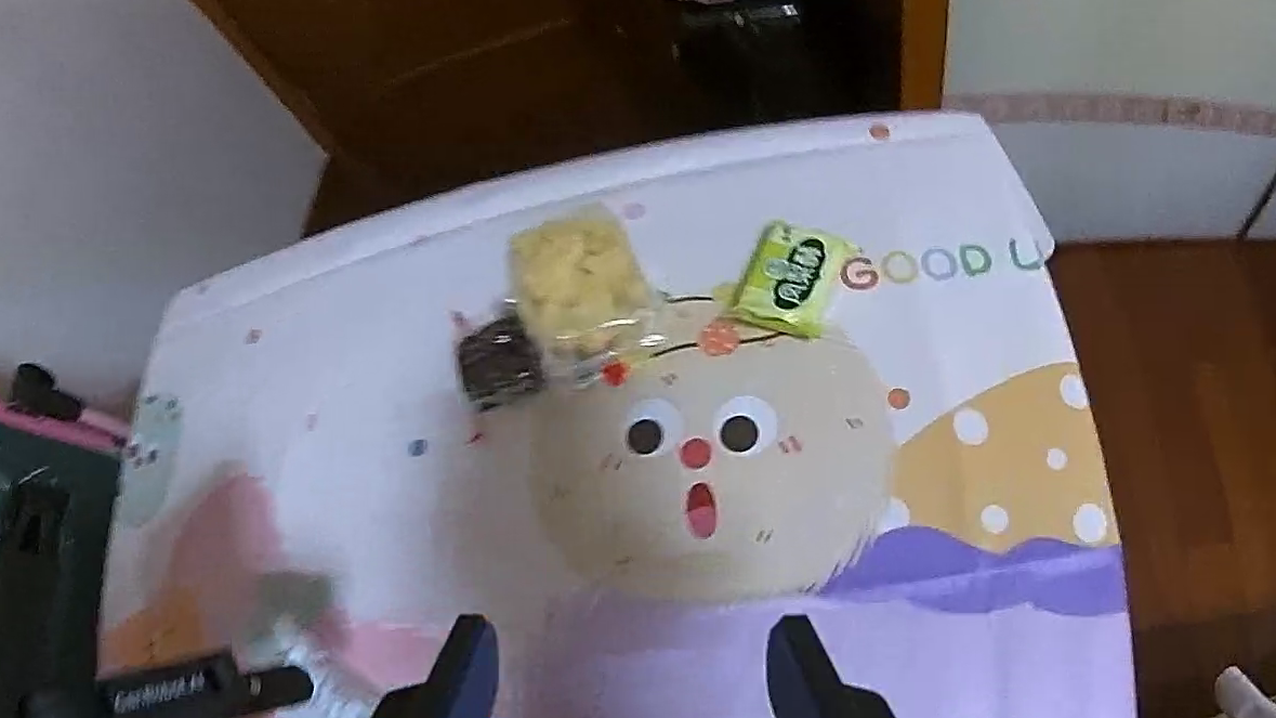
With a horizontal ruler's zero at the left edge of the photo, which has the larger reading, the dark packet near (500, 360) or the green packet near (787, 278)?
the green packet
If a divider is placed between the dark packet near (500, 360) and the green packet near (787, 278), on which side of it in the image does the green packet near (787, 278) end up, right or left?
right
